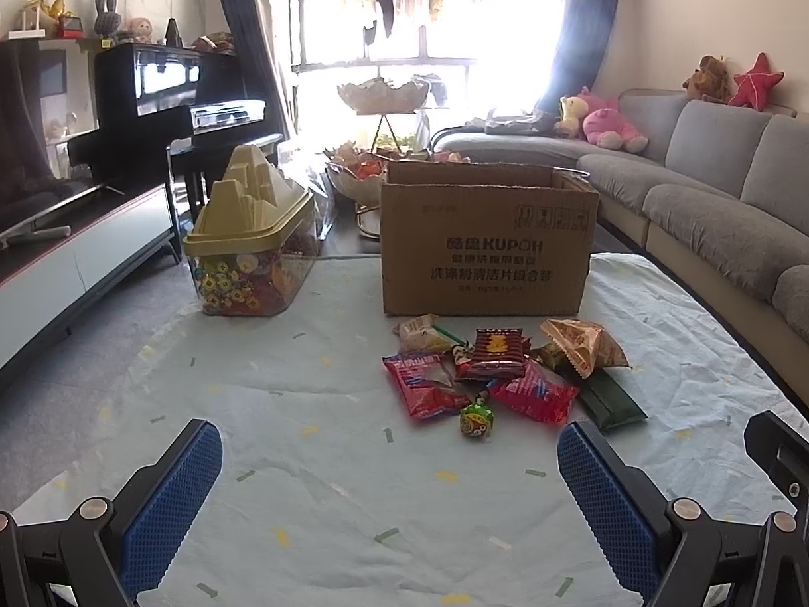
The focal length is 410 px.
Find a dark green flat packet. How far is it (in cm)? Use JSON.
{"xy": [614, 407], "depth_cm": 29.9}
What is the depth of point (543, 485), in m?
0.251
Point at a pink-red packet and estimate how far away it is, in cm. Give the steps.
Position in the image: (534, 390)
Opposite edges: (522, 416), (550, 371)
Span in the image = √((550 - 522)² + (416 - 371)²) = 53 px
Physical span ≈ 4.2 cm
Depth = focal length · physical span / span in the image = 410 · 4.2 / 53 = 32.5 cm
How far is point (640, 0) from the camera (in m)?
1.940
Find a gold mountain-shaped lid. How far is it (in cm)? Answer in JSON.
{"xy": [251, 201], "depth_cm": 43.7}
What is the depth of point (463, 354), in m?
0.365
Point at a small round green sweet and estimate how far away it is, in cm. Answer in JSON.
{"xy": [476, 422], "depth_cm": 28.9}
